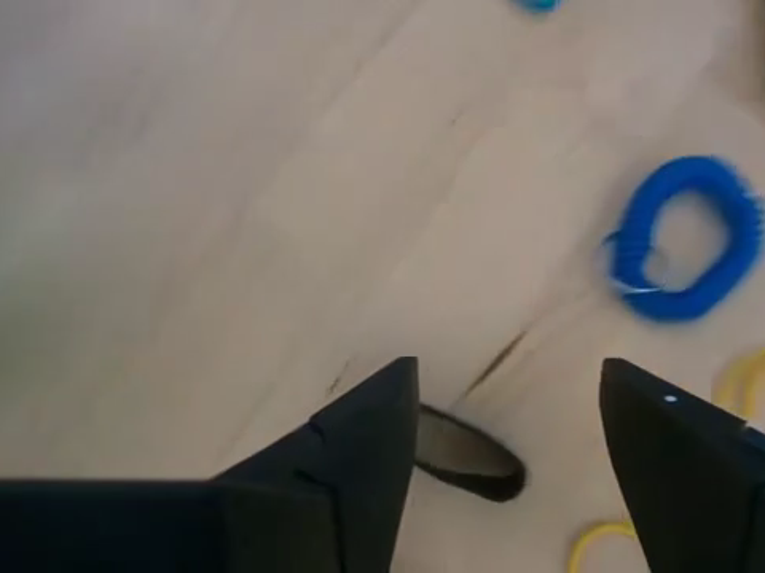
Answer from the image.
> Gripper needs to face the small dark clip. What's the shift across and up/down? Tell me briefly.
About 0.4 inches to the left and 1.9 inches down.
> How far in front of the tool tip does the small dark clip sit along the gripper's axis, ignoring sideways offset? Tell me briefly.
1.5 inches or so.
